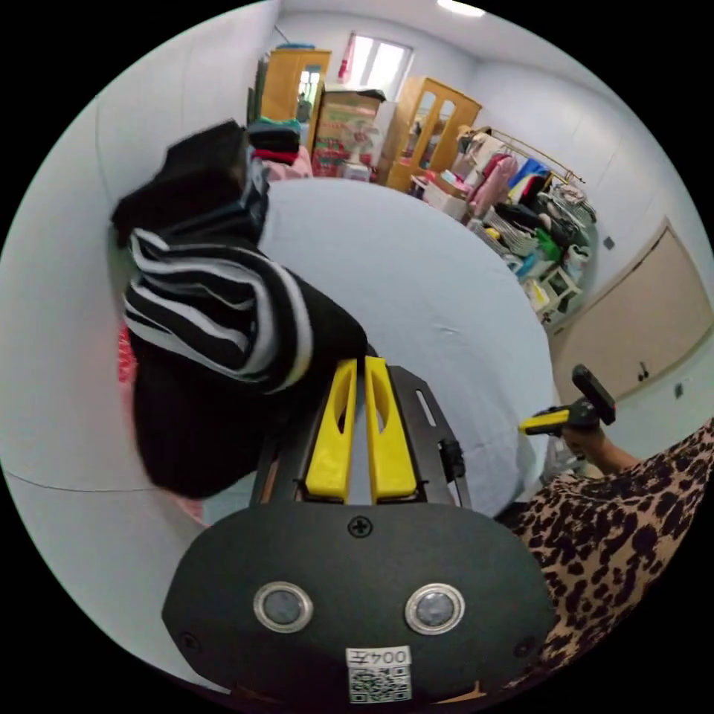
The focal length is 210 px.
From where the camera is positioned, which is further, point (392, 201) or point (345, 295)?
point (392, 201)

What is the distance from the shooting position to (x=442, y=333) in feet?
1.85

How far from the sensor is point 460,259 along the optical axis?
0.75m

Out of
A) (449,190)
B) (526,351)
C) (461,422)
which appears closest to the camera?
(461,422)

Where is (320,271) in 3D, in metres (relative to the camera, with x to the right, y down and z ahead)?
(-0.114, -0.263, 0.556)

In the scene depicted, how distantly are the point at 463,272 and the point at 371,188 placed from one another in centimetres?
68.3

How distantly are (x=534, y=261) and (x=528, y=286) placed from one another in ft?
0.96

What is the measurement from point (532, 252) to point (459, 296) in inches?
71.24

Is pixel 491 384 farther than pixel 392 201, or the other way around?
pixel 392 201

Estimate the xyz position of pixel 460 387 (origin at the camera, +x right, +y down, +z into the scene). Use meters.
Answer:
(0.258, 0.059, 0.505)

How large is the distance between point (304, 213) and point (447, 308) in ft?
2.11

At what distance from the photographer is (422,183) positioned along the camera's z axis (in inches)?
94.10

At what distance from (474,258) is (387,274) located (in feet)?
1.64

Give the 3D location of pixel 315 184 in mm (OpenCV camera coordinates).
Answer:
(-222, -890, 806)

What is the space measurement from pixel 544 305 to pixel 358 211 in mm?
2118

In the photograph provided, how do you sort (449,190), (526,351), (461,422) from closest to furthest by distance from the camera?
(461,422) → (526,351) → (449,190)

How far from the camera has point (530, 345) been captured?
2.166ft

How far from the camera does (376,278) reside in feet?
1.93

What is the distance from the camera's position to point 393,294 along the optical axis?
574mm

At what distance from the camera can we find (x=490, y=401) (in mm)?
514

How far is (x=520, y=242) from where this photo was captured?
136.9 centimetres

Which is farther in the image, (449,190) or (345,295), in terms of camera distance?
(449,190)

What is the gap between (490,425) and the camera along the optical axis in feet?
1.58
